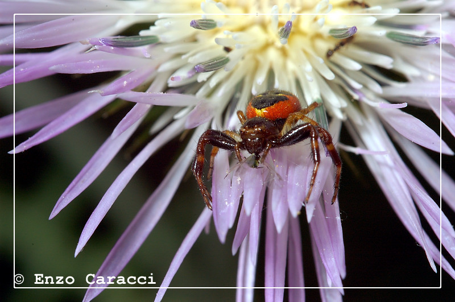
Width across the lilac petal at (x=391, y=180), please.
~0.002m
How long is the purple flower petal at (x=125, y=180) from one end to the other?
~0.013m
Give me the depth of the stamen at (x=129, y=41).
~0.054m
